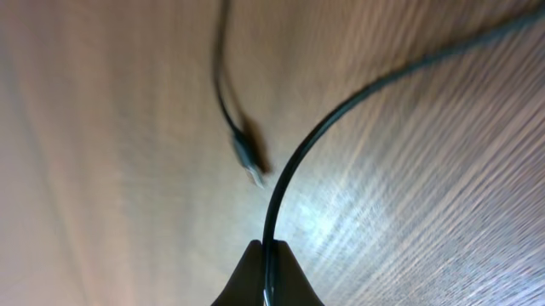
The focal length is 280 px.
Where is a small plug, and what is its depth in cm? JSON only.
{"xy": [247, 154], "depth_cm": 15.9}
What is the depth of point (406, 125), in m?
0.109
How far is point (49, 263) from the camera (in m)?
0.493
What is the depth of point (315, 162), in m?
0.140
